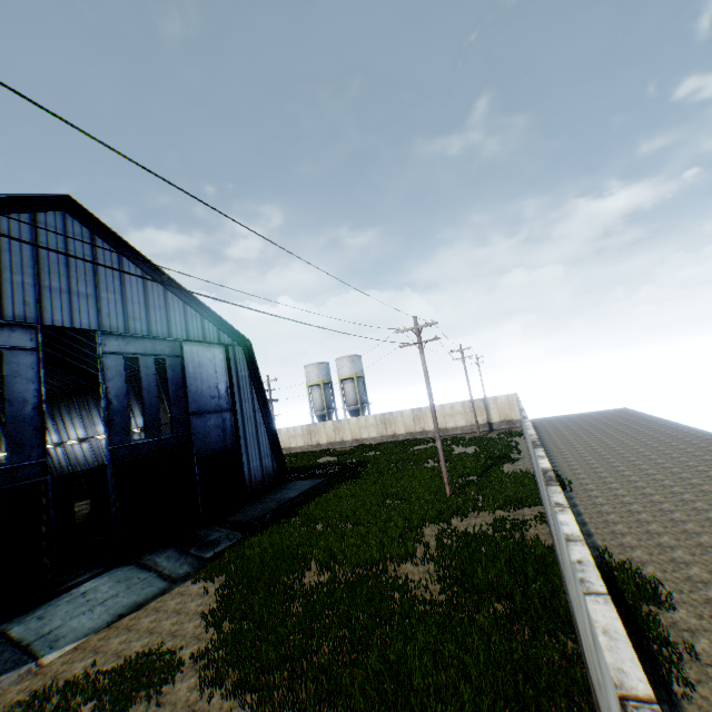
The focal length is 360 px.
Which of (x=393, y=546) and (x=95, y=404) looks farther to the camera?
(x=95, y=404)

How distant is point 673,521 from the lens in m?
12.5

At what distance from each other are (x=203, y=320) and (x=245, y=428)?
782cm

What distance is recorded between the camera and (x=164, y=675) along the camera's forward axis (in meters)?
8.72

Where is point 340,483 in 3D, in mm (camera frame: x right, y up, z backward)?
(-1097, -9303, -26000)

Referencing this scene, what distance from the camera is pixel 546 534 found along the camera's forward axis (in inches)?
516

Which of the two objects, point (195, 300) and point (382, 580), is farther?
point (195, 300)

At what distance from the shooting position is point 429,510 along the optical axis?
16.7 m

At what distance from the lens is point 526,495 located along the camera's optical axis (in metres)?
17.0

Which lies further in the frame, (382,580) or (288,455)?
(288,455)

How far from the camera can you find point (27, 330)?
14.3 m

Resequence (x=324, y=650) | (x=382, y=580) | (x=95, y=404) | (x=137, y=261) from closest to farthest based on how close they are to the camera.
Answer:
(x=324, y=650)
(x=382, y=580)
(x=137, y=261)
(x=95, y=404)

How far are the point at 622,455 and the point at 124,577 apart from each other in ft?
87.7

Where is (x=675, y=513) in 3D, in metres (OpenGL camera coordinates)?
(11.71, -5.77, -13.04)

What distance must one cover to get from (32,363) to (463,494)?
2039 centimetres

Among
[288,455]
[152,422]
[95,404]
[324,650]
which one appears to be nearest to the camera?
[324,650]

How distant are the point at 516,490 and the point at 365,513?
7.51m

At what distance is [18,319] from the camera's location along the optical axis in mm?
14203

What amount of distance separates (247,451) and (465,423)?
1029 inches

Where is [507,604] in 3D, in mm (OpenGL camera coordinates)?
(3939, -6450, -9234)

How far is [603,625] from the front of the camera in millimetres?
3016

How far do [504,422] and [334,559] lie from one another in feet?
102

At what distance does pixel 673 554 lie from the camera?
10492 millimetres
